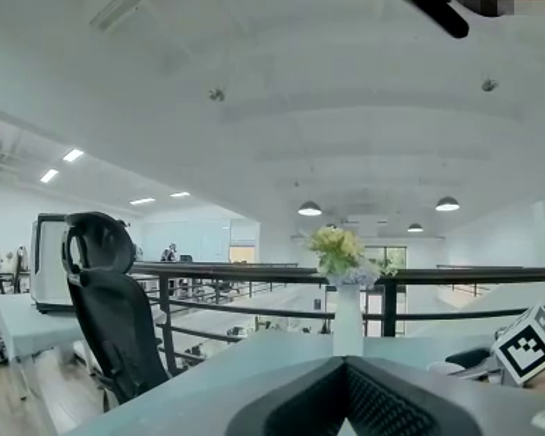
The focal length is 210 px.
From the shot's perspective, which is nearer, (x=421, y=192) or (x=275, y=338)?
(x=275, y=338)

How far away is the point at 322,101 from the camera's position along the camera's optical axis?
329.4cm

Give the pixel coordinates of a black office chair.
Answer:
(109, 309)

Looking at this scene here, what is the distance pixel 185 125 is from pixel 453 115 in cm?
432.2

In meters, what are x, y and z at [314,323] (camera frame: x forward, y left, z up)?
(6.580, -1.304, -3.591)

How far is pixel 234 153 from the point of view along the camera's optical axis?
4.489 m

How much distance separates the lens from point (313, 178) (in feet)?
17.645

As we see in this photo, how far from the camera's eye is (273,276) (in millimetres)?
1069

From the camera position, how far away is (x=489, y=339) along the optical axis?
1.407 feet

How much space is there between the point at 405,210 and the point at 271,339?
21.009 ft

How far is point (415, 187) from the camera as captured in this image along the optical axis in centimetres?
469.8

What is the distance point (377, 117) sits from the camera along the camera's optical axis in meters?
3.303

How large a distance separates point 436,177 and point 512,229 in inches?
84.71

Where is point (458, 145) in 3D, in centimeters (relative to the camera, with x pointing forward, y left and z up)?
(313.7, -353.1, 166.7)

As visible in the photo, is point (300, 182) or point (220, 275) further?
point (300, 182)

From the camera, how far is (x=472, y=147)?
3.015 metres

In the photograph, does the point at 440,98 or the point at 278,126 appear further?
the point at 278,126

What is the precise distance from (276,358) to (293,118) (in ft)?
12.863
